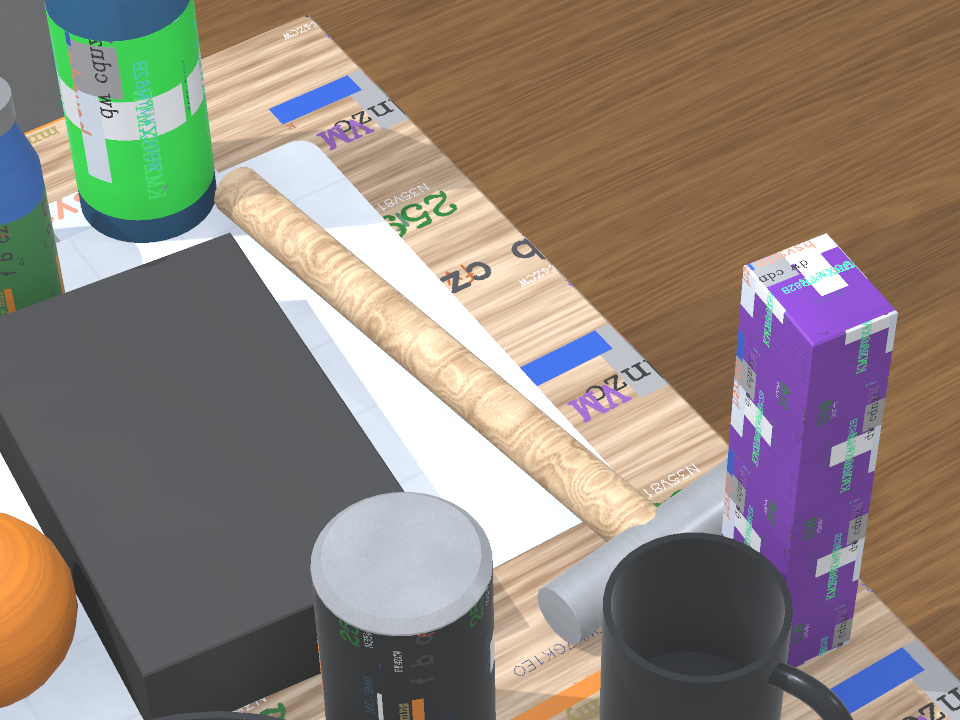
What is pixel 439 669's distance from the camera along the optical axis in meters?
0.923

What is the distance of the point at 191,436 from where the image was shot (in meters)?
1.065

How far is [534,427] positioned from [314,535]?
4.67 inches

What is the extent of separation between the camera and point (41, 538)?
3.316ft

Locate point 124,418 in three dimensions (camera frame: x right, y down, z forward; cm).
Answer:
(-14.9, 2.5, 107.3)

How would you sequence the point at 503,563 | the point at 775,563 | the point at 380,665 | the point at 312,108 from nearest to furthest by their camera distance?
the point at 380,665, the point at 775,563, the point at 503,563, the point at 312,108

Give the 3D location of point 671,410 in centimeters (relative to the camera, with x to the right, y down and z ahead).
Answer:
(8.5, 2.2, 113.3)

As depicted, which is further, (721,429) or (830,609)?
(721,429)

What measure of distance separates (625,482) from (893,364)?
99.5 cm

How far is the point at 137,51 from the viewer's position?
1128 mm

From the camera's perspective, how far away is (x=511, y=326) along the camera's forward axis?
3.839 ft

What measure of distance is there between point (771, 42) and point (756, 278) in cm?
142.5

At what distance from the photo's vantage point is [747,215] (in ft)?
7.063

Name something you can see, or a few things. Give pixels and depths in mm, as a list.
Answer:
- hammer (479, 403): 1107 mm

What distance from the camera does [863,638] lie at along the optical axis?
1045 millimetres

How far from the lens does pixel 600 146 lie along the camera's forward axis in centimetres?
221.5

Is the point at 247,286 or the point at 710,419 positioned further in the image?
the point at 710,419

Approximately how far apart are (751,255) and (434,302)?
0.972 meters
